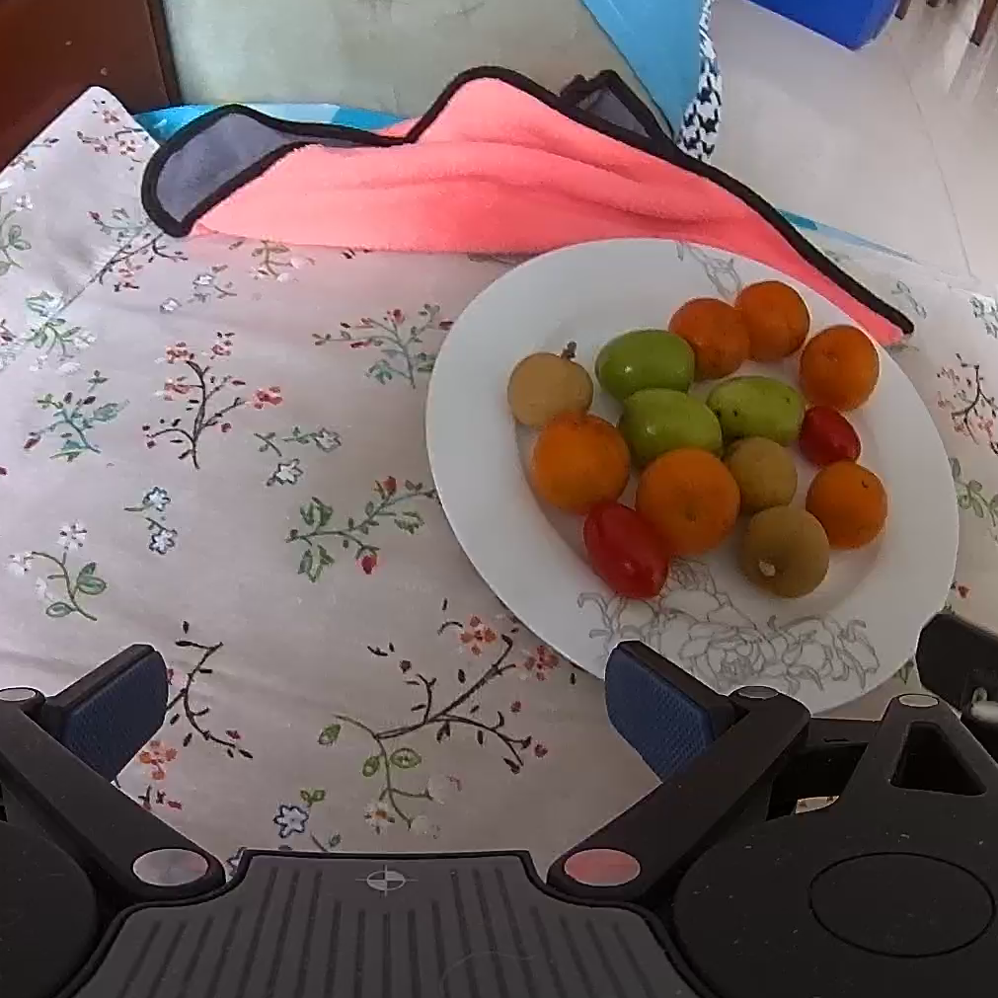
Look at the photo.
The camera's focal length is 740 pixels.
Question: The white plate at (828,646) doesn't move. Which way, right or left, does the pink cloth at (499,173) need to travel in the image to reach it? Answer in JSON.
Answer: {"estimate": "right"}

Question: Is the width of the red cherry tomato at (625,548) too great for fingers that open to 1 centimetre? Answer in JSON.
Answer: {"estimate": true}

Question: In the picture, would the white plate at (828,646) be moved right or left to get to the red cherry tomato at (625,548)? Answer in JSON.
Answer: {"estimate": "left"}

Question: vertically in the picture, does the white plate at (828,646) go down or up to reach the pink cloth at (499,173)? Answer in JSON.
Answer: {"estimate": "up"}

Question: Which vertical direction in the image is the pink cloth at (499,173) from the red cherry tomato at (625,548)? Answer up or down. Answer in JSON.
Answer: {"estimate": "up"}

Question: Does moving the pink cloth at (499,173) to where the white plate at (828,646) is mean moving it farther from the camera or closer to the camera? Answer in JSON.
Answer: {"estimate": "closer"}

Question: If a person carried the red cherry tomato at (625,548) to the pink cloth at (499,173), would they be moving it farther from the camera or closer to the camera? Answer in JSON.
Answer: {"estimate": "farther"}

